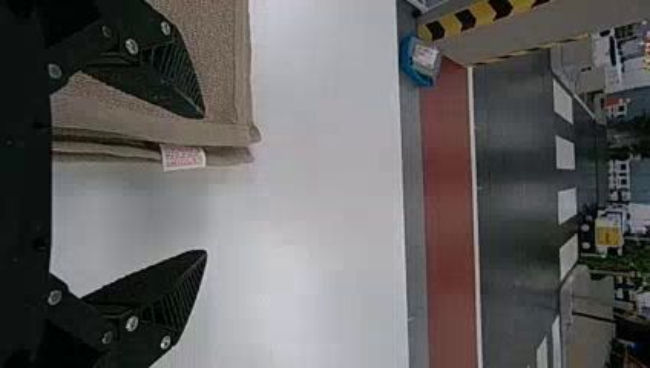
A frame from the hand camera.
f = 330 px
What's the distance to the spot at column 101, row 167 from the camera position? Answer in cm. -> 20.9
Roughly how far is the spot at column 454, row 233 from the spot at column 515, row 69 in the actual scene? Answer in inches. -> 99.9
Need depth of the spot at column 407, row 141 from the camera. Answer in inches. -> 78.9
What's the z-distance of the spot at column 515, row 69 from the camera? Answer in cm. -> 388.2
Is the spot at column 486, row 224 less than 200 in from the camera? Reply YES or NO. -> YES
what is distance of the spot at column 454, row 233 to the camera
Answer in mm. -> 2484
